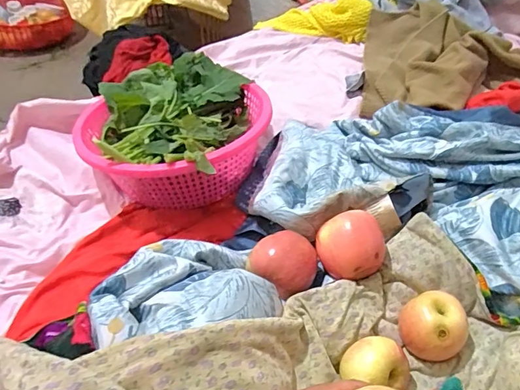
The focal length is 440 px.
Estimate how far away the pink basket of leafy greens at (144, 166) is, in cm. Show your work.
Opposite edges: (73, 130), (266, 130)
Physical size ≈ 32.8 cm
Size in the image = 266 − 73 = 193 px
Distance from the camera = focal length × physical size / size in the image = 440 × 32.8 / 193 = 74.8 cm
